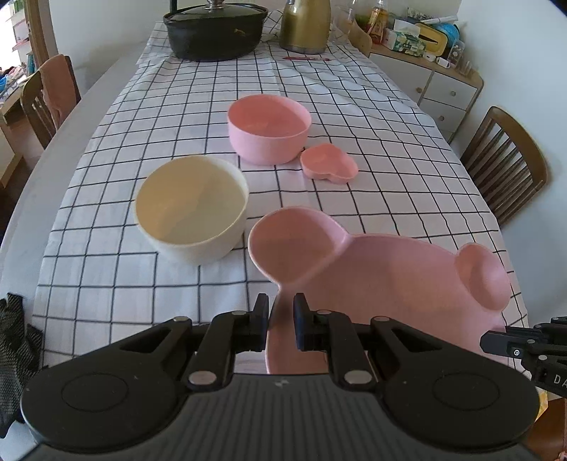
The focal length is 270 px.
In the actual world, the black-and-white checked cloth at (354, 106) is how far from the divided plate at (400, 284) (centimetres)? 41.0 cm
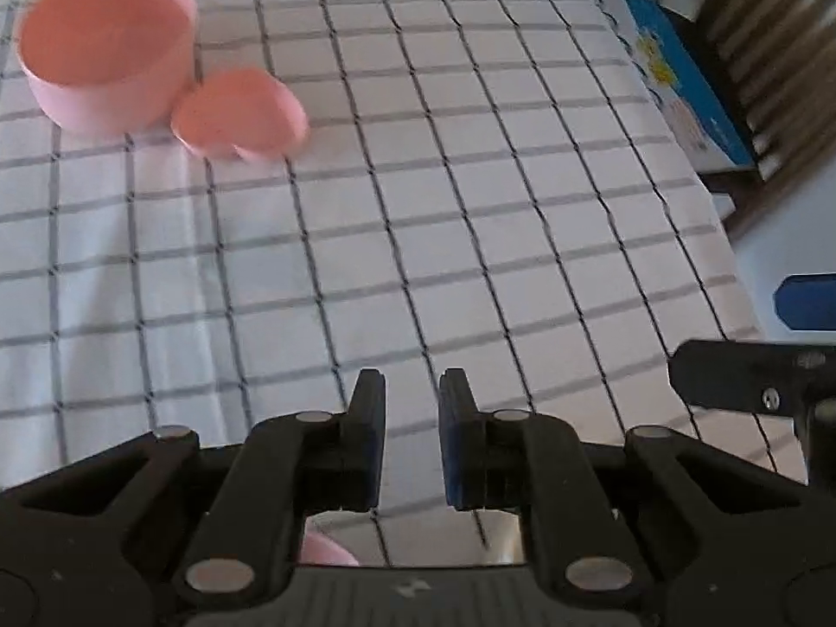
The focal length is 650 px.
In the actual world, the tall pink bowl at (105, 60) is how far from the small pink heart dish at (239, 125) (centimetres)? 11.4 cm
